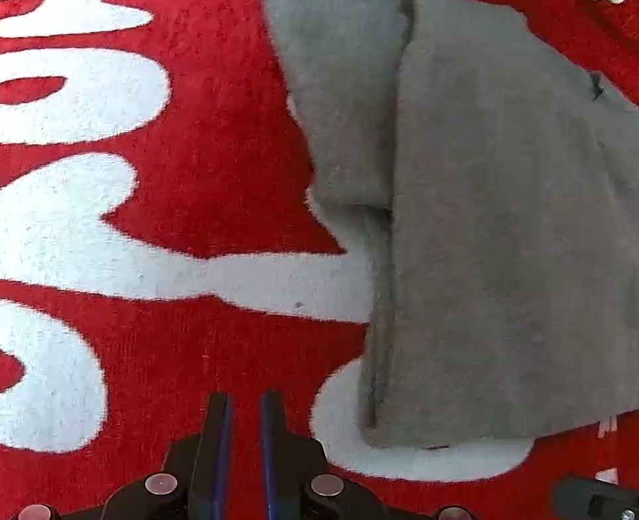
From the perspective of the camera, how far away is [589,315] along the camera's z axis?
20.5cm

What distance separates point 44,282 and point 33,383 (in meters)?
0.042

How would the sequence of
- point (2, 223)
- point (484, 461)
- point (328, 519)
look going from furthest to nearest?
point (484, 461)
point (2, 223)
point (328, 519)

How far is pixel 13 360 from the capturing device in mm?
128

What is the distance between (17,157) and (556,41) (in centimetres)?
42.2

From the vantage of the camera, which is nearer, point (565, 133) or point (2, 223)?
point (2, 223)

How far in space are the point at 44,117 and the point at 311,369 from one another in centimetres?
17.1

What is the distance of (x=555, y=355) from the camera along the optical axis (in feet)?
0.614

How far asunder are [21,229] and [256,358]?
115 mm

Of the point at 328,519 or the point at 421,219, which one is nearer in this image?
the point at 328,519

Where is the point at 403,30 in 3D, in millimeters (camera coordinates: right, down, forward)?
(56, -138, 219)

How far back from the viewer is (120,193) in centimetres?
15.7

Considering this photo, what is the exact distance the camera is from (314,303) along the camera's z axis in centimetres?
16.6

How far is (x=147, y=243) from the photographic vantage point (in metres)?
0.155

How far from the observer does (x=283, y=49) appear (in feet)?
0.598

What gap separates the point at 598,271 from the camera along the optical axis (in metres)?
0.218

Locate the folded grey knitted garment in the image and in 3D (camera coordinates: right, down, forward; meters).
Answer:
[530, 242], at (0.112, -0.011, 0.198)

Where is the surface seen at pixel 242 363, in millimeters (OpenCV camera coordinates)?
(-29, 40, 153)
